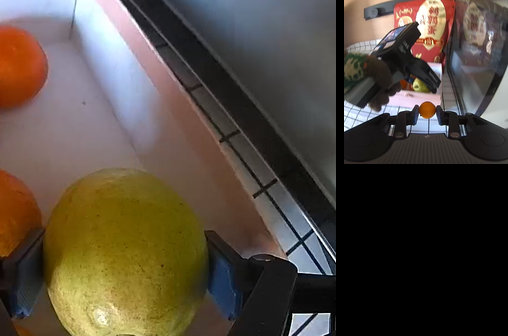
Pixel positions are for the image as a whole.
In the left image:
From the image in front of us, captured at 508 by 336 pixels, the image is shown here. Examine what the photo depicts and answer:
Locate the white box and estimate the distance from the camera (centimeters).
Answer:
(179, 129), 18.1 centimeters

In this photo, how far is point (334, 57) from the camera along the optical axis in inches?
6.67

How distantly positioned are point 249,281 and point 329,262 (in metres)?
0.149

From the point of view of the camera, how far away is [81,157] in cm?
21.5

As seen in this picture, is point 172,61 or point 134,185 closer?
point 134,185

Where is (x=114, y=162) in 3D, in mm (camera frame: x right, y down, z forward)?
(-29, -3, 219)

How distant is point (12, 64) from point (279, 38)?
13.4 cm

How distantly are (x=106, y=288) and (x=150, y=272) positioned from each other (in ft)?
0.042

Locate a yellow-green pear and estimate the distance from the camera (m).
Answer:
[124,258], 0.113 m

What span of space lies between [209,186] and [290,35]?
82 millimetres

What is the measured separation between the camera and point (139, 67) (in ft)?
0.625

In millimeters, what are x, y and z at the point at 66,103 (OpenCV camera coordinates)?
(-58, -37, 226)

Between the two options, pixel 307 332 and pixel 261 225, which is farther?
pixel 307 332

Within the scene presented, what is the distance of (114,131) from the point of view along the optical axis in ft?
0.748

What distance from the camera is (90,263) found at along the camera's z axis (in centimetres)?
11.3

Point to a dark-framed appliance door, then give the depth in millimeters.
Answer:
[313,25], 170 millimeters

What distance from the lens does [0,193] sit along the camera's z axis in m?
0.155

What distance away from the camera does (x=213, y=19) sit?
0.217 metres

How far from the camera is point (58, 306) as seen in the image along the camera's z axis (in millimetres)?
120

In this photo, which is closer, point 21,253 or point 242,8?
point 21,253
